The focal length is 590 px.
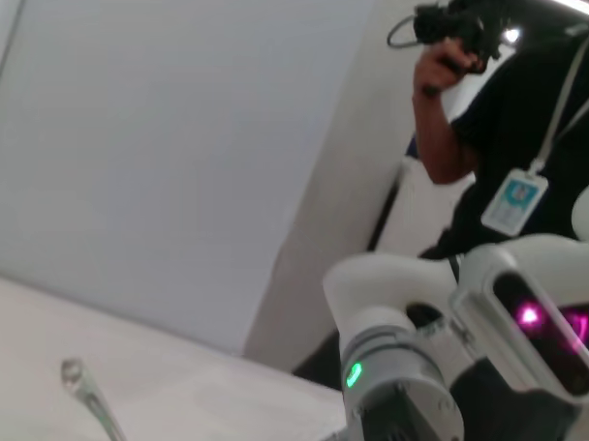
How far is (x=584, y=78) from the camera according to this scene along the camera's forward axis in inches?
35.41

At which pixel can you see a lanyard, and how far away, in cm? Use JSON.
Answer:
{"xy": [516, 201], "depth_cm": 92.9}

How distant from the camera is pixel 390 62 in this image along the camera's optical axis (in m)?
1.531

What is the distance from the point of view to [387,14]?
155.9 centimetres

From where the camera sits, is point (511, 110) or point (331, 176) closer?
point (511, 110)

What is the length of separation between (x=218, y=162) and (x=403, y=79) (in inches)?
37.55

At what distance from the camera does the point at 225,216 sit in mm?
739

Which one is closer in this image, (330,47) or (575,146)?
(330,47)

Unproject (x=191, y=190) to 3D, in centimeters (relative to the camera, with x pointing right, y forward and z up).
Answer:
(-12.8, 73.2, 3.8)

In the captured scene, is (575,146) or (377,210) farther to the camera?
(377,210)

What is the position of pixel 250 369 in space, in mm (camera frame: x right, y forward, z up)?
(-55, 743, -189)

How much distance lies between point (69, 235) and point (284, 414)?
343 millimetres

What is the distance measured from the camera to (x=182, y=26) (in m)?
0.700

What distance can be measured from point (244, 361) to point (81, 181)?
30.6 cm

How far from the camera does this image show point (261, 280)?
75.5 cm

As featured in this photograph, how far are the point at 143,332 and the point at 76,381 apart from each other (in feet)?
0.606

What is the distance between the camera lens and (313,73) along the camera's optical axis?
0.715m

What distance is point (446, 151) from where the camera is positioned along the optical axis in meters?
1.032
